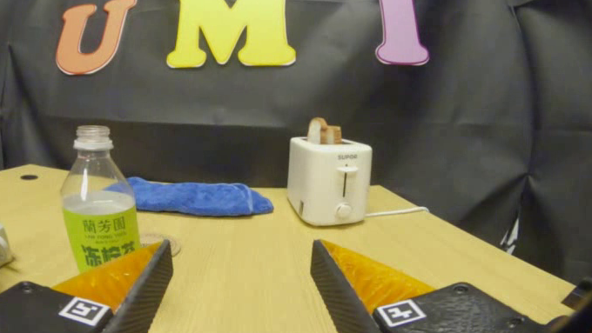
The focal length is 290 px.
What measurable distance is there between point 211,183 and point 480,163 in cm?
74.0

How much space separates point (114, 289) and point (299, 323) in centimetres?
21.5

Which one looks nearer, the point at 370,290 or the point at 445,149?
the point at 370,290

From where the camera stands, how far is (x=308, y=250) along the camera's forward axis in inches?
16.33

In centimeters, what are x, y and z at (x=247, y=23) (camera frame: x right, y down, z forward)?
(-11.6, -42.3, 63.6)

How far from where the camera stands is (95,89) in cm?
65.3

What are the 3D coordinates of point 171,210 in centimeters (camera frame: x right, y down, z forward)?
(-24.9, 11.1, 52.6)

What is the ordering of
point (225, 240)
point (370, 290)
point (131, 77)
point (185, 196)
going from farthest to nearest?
point (131, 77) > point (185, 196) > point (225, 240) > point (370, 290)

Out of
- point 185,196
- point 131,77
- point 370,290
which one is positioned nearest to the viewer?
point 370,290

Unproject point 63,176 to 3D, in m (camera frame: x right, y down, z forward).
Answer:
(-0.698, 0.069, 0.635)

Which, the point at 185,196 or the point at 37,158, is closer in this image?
the point at 185,196

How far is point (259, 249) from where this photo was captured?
41.4 cm

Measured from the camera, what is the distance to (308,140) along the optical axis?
602mm

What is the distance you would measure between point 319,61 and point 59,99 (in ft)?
2.778

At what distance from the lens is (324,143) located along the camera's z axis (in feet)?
1.795

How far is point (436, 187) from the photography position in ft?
2.307

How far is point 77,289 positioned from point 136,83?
754 millimetres

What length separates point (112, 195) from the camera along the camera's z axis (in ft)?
0.559

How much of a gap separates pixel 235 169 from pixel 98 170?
0.551 m

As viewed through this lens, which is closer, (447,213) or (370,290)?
(370,290)

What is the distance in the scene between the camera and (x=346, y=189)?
0.478 meters

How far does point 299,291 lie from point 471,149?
63.9 centimetres

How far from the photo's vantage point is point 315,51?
643 millimetres
